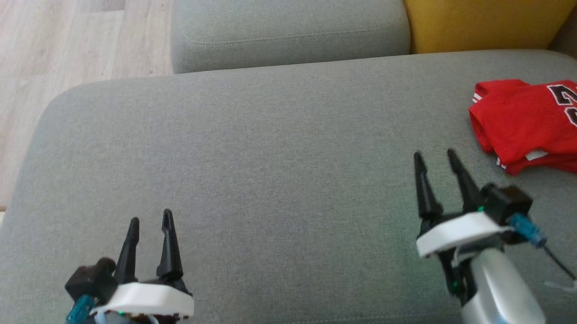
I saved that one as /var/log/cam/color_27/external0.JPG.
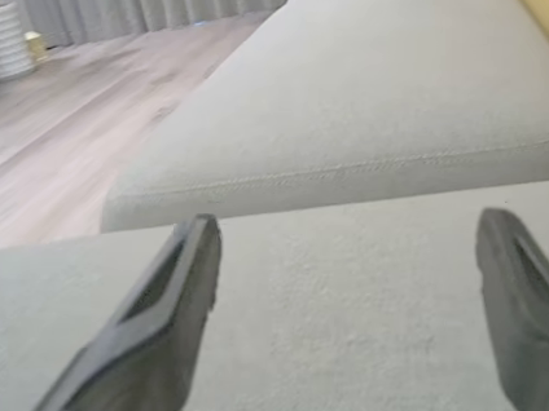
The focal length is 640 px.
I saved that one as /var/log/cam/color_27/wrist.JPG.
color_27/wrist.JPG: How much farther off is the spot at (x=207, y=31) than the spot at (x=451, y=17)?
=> How much farther the spot at (x=207, y=31) is than the spot at (x=451, y=17) from the camera: 102.2 inches.
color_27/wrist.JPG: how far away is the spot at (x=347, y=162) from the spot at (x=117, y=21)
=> The spot at (x=117, y=21) and the spot at (x=347, y=162) are 147.8 inches apart.
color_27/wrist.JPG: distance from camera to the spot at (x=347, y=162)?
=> The spot at (x=347, y=162) sits 24.9 inches from the camera.
